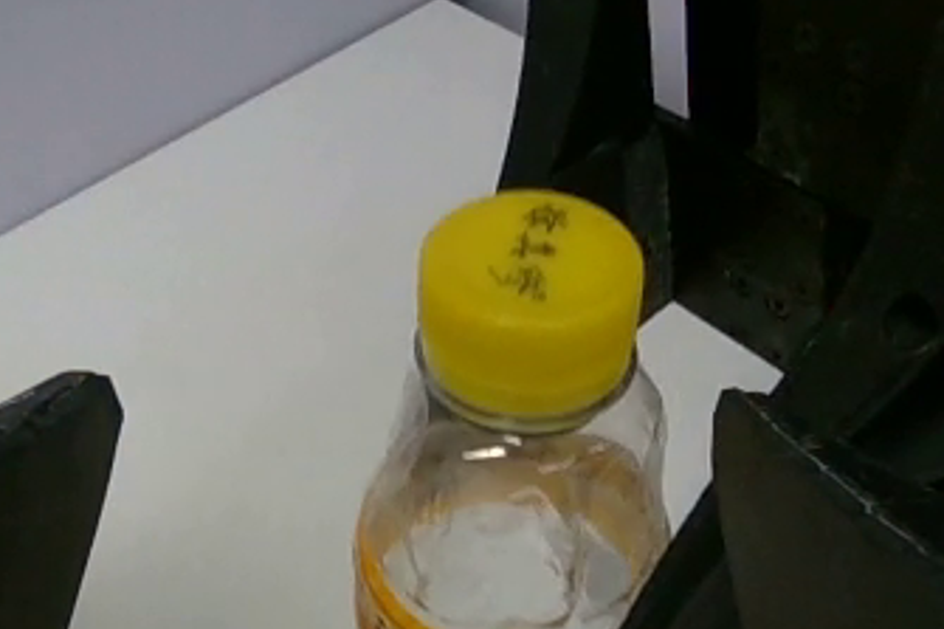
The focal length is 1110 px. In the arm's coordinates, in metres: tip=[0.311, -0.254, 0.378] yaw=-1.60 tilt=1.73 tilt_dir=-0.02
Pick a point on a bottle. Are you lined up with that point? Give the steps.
Bottle: pixel (511, 528)
Spot straight below the gripper: (396, 562)
Error right in the picture ≈ 0.016 m
Error up in the picture ≈ -0.001 m
Picture right, in the arm's axes = (cos(yaw), sin(yaw)) = (cos(-1.60), sin(-1.60)) = (-0.029, -1.000)
Picture up, in the arm's axes = (-sin(yaw), cos(yaw)) = (1.000, -0.029)
Move = error right × picture right + error up × picture up = 0.016 × (-0.029, -1.000) + (-0.001) × (1.000, -0.029) = (-0.001, -0.016) m
Target = tip + move = (0.311, -0.254) + (-0.001, -0.016) = (0.310, -0.270) m
Length of the move = √((-0.001)² + (-0.016)²) = 0.016 m
Lined up (within 0.02 m)? 0.016 < 0.02, so yes
